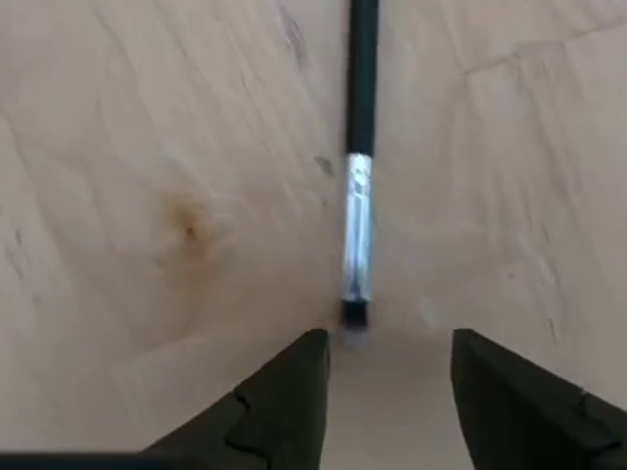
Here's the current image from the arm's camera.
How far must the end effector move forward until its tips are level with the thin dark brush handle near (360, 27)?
0.5 inches
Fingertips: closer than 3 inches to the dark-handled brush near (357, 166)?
Yes
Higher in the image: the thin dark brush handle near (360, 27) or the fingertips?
The thin dark brush handle near (360, 27)
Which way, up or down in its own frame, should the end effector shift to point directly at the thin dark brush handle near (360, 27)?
Up
